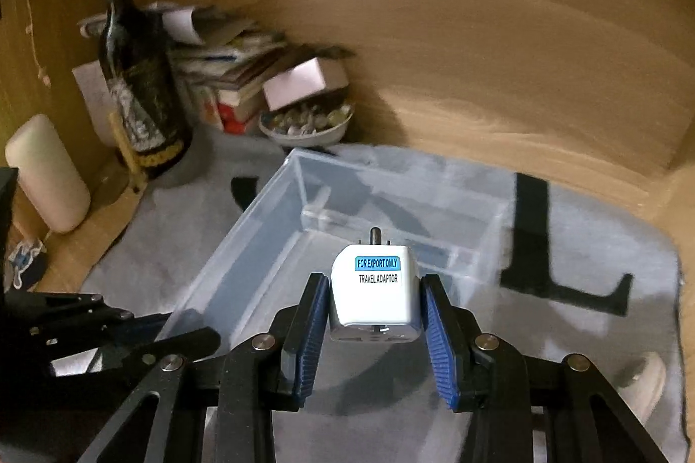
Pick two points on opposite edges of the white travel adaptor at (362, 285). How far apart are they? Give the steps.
True span: about 3.0 cm
Opposite edges: (330, 286), (419, 284)
Apparent span = sqrt((419 - 330)^2 + (286 - 284)^2) = 89 px
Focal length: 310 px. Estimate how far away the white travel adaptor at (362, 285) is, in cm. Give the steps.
Distance = focal length * true span / apparent span = 310 * 3.0 / 89 = 10.4 cm
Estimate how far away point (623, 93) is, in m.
0.238
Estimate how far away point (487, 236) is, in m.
0.210
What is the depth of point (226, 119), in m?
0.311
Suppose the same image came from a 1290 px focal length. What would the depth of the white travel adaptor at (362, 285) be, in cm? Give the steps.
Distance = focal length * true span / apparent span = 1290 * 3.0 / 89 = 43.5 cm
